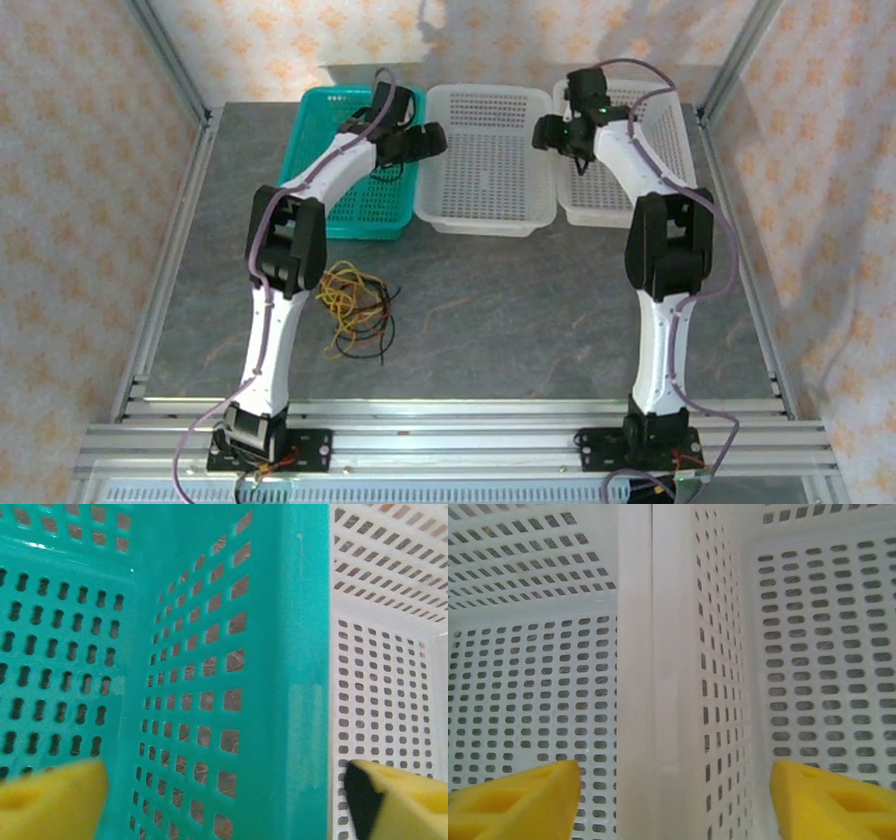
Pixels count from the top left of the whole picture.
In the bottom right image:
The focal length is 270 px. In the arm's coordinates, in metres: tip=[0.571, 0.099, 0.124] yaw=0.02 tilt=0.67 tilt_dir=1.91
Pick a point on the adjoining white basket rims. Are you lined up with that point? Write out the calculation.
Adjoining white basket rims: at (651, 678)
Spot straight below the gripper: (675, 772)
Error right in the picture ≈ -0.007 m
Error up in the picture ≈ 0.031 m
Picture right, in the arm's axes = (cos(yaw), sin(yaw)) = (cos(0.02), sin(0.02)) = (1.000, 0.020)
Picture up, in the arm's axes = (-sin(yaw), cos(yaw)) = (-0.020, 1.000)
Move = error right × picture right + error up × picture up = -0.007 × (1.000, 0.020) + 0.031 × (-0.020, 1.000) = (-0.008, 0.031) m
Target = tip + move = (0.571, 0.099) + (-0.008, 0.031) = (0.563, 0.130) m
Distance to move = √((-0.008)² + 0.031²) = 0.032 m
Lined up (within 0.02 m)? 0.032 ≥ 0.02, so no
